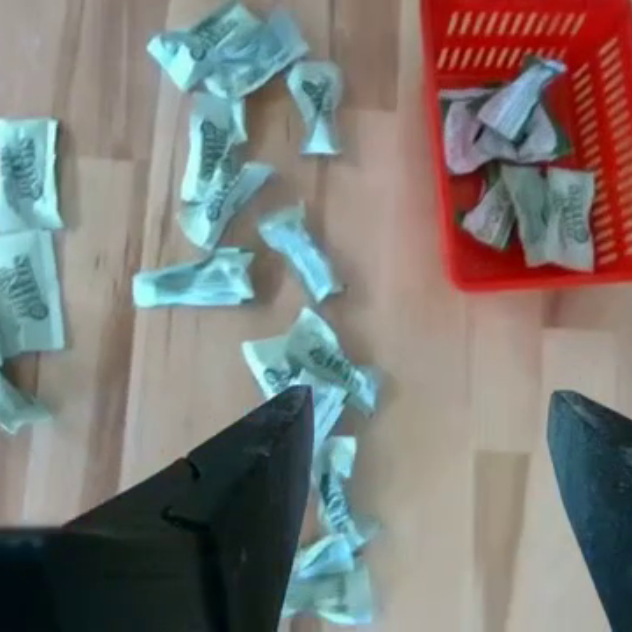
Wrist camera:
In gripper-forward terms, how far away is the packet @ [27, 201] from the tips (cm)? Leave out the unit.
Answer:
19.7
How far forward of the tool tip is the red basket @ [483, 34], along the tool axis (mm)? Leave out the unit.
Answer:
241
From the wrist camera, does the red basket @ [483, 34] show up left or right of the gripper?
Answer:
right
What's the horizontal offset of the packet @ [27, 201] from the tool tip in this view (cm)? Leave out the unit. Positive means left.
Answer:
19.7
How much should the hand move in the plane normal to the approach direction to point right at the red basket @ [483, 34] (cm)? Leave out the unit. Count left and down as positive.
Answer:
[-4.0, -9.7]
